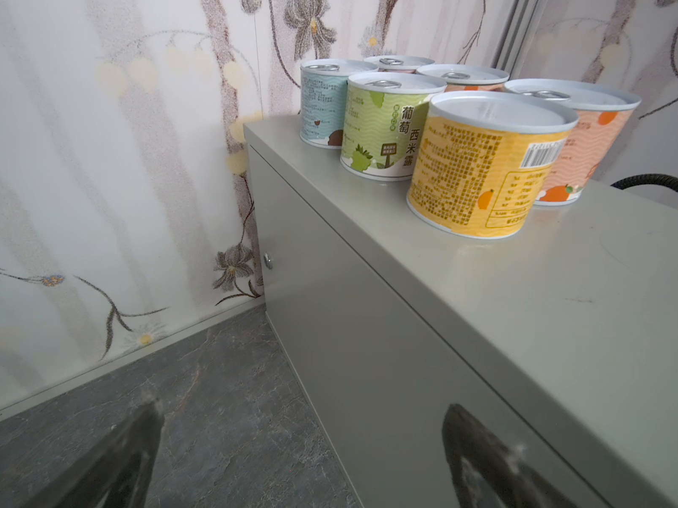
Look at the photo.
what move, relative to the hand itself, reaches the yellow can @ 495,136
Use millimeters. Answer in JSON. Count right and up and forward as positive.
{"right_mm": 101, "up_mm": 72, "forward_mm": 90}

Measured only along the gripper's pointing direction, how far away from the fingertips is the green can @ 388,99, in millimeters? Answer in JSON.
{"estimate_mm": 161}

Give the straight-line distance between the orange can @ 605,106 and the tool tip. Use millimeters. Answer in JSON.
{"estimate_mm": 232}

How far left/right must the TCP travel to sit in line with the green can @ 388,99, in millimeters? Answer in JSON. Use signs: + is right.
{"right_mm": 65}

